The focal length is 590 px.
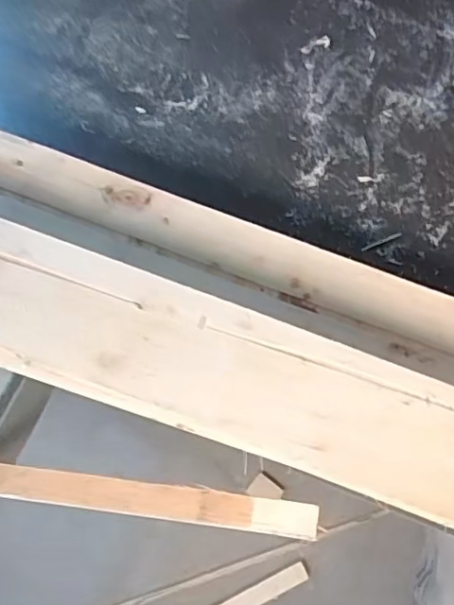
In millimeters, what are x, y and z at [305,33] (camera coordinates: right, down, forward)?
(101, -327, 738)

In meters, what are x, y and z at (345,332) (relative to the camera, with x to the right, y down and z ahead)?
(0.104, 0.026, 0.498)

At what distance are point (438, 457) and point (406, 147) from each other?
1.260ft

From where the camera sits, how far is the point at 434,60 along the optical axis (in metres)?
0.68

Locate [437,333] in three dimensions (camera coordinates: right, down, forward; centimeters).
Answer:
(18.1, 2.6, 48.3)

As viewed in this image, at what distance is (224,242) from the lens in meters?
0.54

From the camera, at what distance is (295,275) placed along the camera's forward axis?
518 millimetres

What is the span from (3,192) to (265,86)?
31.2cm

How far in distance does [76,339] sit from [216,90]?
1.271 ft

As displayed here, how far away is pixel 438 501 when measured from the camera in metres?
0.38

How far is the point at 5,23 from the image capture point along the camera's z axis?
2.506 feet

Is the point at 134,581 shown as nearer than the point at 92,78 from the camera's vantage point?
No

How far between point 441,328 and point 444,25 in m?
0.42

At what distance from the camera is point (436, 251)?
1.965 feet

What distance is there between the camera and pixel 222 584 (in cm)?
121.9

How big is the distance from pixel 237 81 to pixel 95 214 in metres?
0.26

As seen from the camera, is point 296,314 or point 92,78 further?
point 92,78

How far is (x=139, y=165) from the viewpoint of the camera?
680 mm

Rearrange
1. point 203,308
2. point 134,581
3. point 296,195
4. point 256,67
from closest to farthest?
point 203,308 < point 296,195 < point 256,67 < point 134,581

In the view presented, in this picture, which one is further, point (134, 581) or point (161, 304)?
point (134, 581)

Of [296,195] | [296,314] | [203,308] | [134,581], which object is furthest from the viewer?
[134,581]

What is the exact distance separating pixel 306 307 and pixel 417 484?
184 mm

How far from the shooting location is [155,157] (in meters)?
0.68
